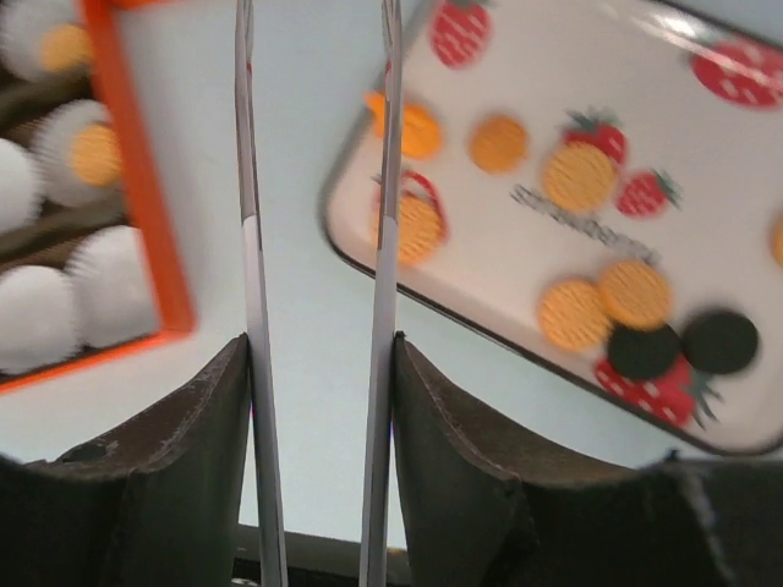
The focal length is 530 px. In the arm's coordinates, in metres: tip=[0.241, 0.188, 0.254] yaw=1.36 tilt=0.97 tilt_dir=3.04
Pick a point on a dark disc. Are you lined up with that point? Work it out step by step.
Dark disc: pixel (721, 335)
Where the gripper would land if it went straight down: (374, 339)
Offset right in the picture ≈ 0.232 m
Offset up in the picture ≈ 0.005 m
Picture right, in the arm's axes = (cos(yaw), sin(yaw)) = (cos(1.36), sin(1.36)) = (0.209, 0.978)
Picture up, in the arm's axes = (-sin(yaw), cos(yaw)) = (-0.978, 0.209)
Move = offset right × picture right + offset up × picture up = 0.232 × (0.209, 0.978) + 0.005 × (-0.978, 0.209) = (0.044, 0.228) m
Goal = tip + move = (0.241, 0.188) + (0.044, 0.228) = (0.285, 0.416) m
Distance to move = √(0.044² + 0.228²) = 0.232 m
Lined up (within 0.02 m)? 0.232 ≥ 0.02, so no
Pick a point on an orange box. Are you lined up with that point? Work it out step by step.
Orange box: pixel (133, 164)
Where the gripper would land if it went straight down: (374, 339)
Offset right in the picture ≈ -0.165 m
Offset up in the picture ≈ 0.123 m
Picture right, in the arm's axes = (cos(yaw), sin(yaw)) = (cos(1.36), sin(1.36)) = (0.209, 0.978)
Picture up, in the arm's axes = (-sin(yaw), cos(yaw)) = (-0.978, 0.209)
Move = offset right × picture right + offset up × picture up = -0.165 × (0.209, 0.978) + 0.123 × (-0.978, 0.209) = (-0.155, -0.136) m
Goal = tip + move = (0.241, 0.188) + (-0.155, -0.136) = (0.086, 0.052) m
Distance to move = √((-0.155)² + (-0.136)²) = 0.206 m
Lined up (within 0.02 m)? 0.206 ≥ 0.02, so no
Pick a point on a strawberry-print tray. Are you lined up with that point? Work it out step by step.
Strawberry-print tray: pixel (710, 113)
Where the gripper would land if it went straight down: (374, 339)
Offset right in the picture ≈ 0.238 m
Offset up in the picture ≈ 0.160 m
Picture right, in the arm's axes = (cos(yaw), sin(yaw)) = (cos(1.36), sin(1.36)) = (0.209, 0.978)
Picture up, in the arm's axes = (-sin(yaw), cos(yaw)) = (-0.978, 0.209)
Move = offset right × picture right + offset up × picture up = 0.238 × (0.209, 0.978) + 0.160 × (-0.978, 0.209) = (-0.107, 0.266) m
Goal = tip + move = (0.241, 0.188) + (-0.107, 0.266) = (0.134, 0.454) m
Distance to move = √((-0.107)² + 0.266²) = 0.287 m
Lined up (within 0.02 m)? 0.287 ≥ 0.02, so no
